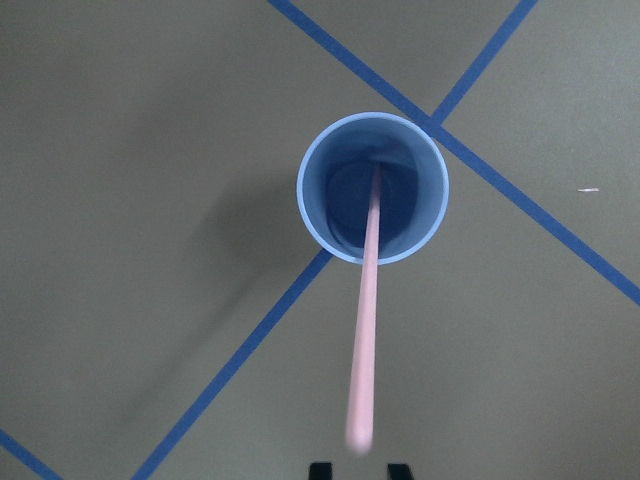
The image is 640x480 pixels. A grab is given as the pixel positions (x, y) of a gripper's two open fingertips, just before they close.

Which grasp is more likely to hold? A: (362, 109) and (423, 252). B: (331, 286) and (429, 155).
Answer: A

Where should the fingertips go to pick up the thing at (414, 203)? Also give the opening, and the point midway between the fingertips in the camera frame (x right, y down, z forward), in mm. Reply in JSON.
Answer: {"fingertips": [[297, 234], [452, 191]], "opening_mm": 90, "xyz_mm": [30, -14, 260]}

